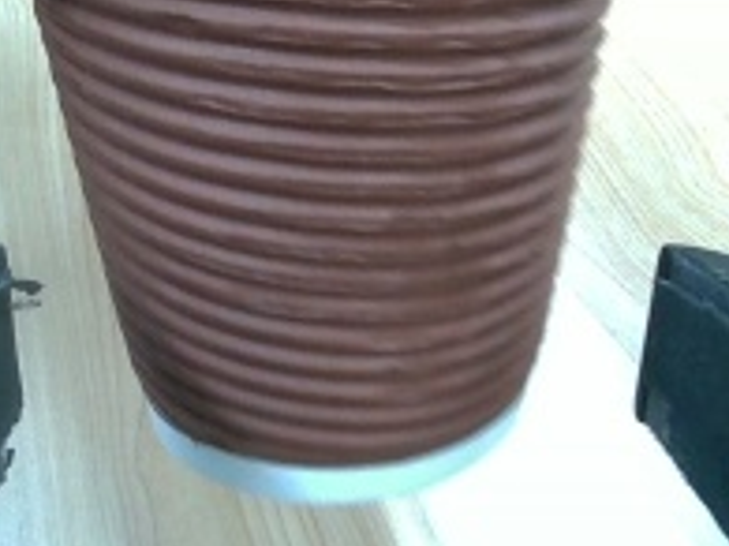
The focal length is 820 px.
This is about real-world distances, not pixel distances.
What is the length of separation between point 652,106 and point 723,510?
0.213 metres

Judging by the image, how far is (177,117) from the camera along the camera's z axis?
83 millimetres

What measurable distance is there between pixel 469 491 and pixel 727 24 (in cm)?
20.3

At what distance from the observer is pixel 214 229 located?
88 millimetres

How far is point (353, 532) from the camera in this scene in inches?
7.68

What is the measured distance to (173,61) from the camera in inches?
3.12

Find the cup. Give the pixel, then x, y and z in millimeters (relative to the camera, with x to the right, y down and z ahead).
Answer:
(334, 136), at (-3, -14, 82)

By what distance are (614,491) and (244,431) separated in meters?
0.125

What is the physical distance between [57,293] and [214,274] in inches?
6.65

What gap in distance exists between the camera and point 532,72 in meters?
0.086

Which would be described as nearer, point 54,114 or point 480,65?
point 480,65

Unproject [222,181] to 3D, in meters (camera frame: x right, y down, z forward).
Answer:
(-0.015, -0.010, 0.085)

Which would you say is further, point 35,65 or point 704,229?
point 35,65

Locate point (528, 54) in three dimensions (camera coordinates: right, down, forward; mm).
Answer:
(16, -22, 85)

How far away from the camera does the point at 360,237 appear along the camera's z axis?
8.8 centimetres

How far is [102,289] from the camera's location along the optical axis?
0.242 meters

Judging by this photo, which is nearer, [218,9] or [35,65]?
[218,9]

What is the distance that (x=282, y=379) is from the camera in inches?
3.87
